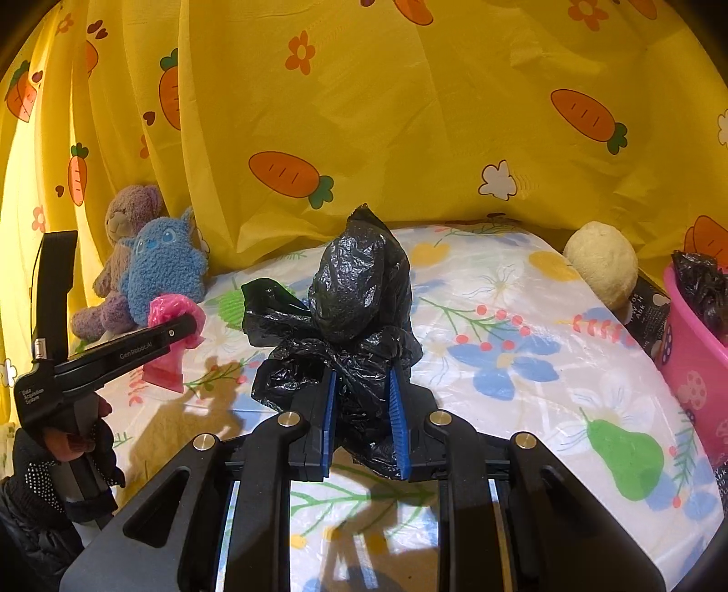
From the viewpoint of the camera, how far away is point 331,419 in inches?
3.09

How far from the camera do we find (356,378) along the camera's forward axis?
0.352 ft

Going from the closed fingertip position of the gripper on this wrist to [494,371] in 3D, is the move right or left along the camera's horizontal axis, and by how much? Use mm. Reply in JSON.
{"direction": "right", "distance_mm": 112}

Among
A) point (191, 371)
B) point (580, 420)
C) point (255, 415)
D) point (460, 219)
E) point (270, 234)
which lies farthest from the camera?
point (270, 234)

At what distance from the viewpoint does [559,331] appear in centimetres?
22.7

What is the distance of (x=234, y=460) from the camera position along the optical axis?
0.207ft

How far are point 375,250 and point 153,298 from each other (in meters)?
0.488

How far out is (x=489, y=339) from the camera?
0.247 m

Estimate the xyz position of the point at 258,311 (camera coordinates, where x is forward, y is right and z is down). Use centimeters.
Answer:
(11.9, -4.6, 0.6)

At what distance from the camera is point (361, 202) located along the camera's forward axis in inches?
17.77

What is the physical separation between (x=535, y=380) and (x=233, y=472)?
0.736 ft

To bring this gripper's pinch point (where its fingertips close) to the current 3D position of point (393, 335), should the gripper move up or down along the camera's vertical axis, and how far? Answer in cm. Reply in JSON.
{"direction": "up", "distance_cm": 2.2}

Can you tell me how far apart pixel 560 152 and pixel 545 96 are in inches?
4.02

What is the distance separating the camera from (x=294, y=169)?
0.457 meters

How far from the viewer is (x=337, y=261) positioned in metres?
0.113

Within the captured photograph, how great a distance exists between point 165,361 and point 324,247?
13.35 inches

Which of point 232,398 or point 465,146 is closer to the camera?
point 232,398

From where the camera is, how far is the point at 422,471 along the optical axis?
62 mm

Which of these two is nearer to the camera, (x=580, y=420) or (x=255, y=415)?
(x=580, y=420)

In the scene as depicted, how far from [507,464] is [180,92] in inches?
21.40

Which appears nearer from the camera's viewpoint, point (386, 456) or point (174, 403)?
point (386, 456)

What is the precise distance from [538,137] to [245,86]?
0.503m

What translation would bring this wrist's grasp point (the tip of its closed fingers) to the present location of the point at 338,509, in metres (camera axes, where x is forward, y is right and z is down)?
(0.015, -0.016, 0.101)

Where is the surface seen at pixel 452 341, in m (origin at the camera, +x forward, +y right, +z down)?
(0.259, 0.087, 0.041)

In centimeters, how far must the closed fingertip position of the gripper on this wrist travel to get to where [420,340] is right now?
15.3

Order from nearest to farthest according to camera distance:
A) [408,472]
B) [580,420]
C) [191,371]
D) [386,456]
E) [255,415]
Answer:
[408,472], [386,456], [580,420], [255,415], [191,371]

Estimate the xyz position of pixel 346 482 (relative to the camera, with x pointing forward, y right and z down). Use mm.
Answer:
(161, -10, 125)
